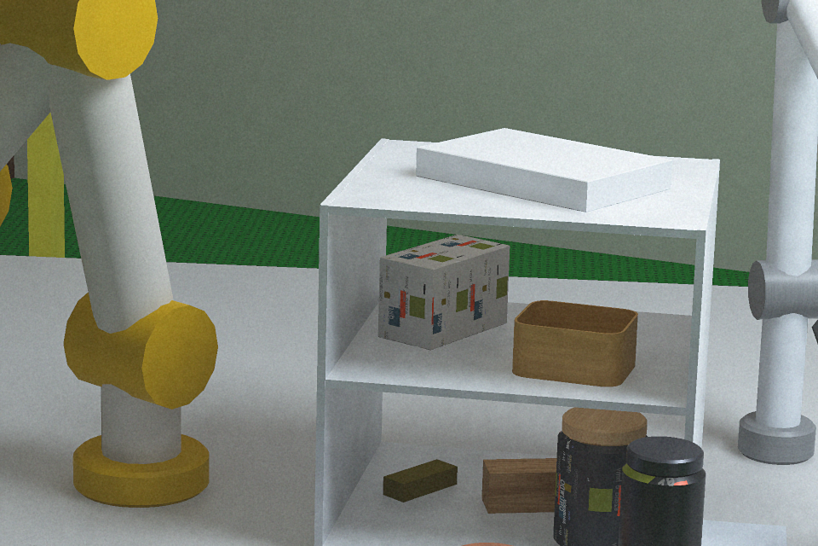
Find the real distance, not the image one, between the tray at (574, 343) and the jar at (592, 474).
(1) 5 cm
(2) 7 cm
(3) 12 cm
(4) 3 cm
(3) 12 cm
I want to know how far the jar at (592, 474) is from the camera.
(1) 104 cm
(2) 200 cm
(2) 200 cm
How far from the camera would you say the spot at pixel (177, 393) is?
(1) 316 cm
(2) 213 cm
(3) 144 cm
(2) 213 cm
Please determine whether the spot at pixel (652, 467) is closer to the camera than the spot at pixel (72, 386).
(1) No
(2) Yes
(2) Yes
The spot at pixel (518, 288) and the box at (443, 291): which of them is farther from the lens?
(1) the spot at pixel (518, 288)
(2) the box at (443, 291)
(1) the spot at pixel (518, 288)
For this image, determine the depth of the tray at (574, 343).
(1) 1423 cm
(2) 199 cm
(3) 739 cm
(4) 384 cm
(2) 199 cm
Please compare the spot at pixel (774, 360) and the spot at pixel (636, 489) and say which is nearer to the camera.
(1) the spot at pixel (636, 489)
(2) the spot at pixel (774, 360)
(1) the spot at pixel (636, 489)
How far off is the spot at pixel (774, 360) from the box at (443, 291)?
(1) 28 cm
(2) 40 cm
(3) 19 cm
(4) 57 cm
(2) 40 cm
